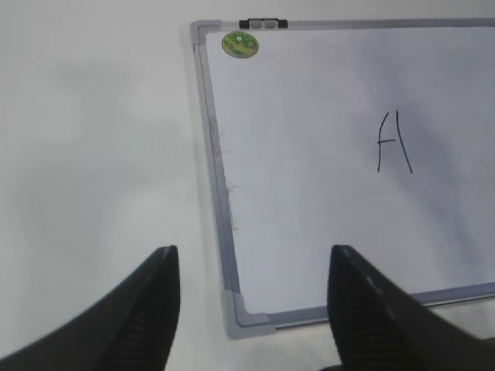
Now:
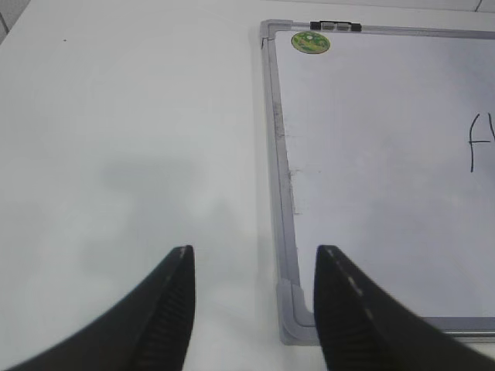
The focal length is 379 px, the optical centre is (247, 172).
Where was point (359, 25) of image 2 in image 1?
[285, 22]
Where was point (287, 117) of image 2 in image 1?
[222, 131]
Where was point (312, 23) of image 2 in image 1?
[241, 22]
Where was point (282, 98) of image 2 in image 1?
[217, 112]
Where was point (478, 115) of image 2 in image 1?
[387, 114]
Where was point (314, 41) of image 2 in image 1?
[243, 42]
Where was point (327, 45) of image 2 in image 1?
[256, 46]
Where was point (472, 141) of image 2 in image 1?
[380, 141]
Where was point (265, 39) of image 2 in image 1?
[196, 44]
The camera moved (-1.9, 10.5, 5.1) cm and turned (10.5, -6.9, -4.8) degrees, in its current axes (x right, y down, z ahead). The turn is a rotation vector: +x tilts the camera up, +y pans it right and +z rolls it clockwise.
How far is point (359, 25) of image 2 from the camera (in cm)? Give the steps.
In image 1: (285, 22)
Lens distortion: small
With the camera's turn undone = (285, 22) rotated by (-10.5, 6.9, 4.8) degrees = (338, 101)
Shift in y = 101 − 25 = 76 px
Pixels from centre = 101 − 172 = -71 px
Depth = (focal length × move down − pixels from centre × move ahead) ÷ shift = (379 × 10.5 − (-71) × 5.1) ÷ 76 = (3979.5 − (-362.1)) ÷ 76 = 4341.6 ÷ 76 = 57.1 cm
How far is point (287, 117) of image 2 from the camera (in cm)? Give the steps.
In image 1: (222, 131)
Lens distortion: small
With the camera's turn undone = (222, 131) rotated by (-10.5, 6.9, 4.8) degrees = (268, 201)
Shift in y = 201 − 117 = 84 px
Pixels from centre = 201 − 172 = 29 px
Depth = (focal length × move down − pixels from centre × move ahead) ÷ shift = (379 × 10.5 − 29 × 5.1) ÷ 84 = (3979.5 − 147.9) ÷ 84 = 3831.6 ÷ 84 = 45.6 cm
